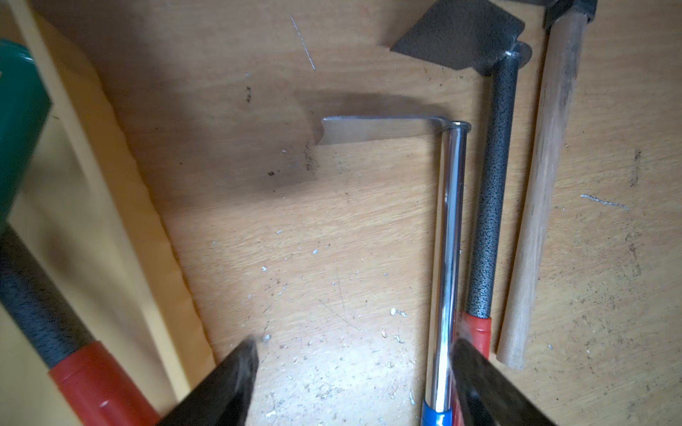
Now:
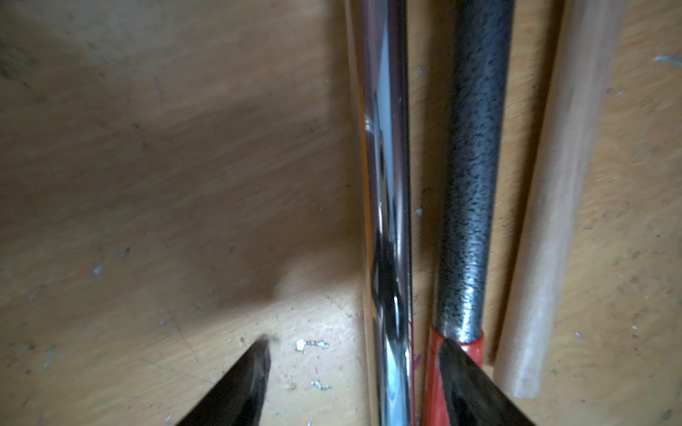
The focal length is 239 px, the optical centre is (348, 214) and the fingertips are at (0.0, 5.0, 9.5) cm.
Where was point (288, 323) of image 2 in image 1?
[389, 298]
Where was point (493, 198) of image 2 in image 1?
[497, 248]
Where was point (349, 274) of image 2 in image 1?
[422, 277]
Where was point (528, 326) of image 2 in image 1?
[515, 321]
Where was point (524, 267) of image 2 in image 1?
[513, 289]
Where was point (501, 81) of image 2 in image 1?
[500, 199]
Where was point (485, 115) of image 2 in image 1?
[494, 212]
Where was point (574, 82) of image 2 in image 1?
[534, 202]
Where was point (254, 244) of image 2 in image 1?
[381, 253]
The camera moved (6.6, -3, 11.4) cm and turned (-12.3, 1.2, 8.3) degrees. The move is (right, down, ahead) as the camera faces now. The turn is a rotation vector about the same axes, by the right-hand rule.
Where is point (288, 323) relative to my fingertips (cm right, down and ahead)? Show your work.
Same point in image 1: (389, 298)
Lens distortion: small
Without the rotation = (389, 298) rotated by (12.3, -1.2, -8.3) degrees = (390, 238)
Shift in x = 390 - 288 = 102 px
Pixels from centre = 390 - 348 = 42 px
Depth = (focal length · move right - pixels from centre · move ahead) / shift = (239 · 6.6 - 42 · 11.4) / 102 = (1577.4 - 478.8) / 102 = 1098.6 / 102 = 10.8 cm
Right of the camera ≈ -2.7 cm
Down from the camera ≈ 4.6 cm
From the fingertips = (right, down, depth) - fingertips = (-2.7, 4.6, 10.8) - (0.0, 5.0, 9.5) = (-2.7, -0.4, 1.3) cm
Between the fingers? maybe
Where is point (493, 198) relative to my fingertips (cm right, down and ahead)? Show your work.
Same point in image 1: (497, 248)
Lens distortion: small, but non-square pixels can throw off triangulation
Depth ≈ 9.4 cm
Right of the camera = (x - centre x) · depth / focal length = (493 - 348) · 9.4 / 239 = 5.7 cm
Down from the camera = (y - centre y) · depth / focal length = (198 - 214) · 9.4 / 239 = -0.6 cm
From the fingertips = (right, down, depth) - fingertips = (5.7, -0.6, 9.4) - (0.0, 5.0, 9.5) = (5.7, -5.6, -0.1) cm
Between the fingers? no
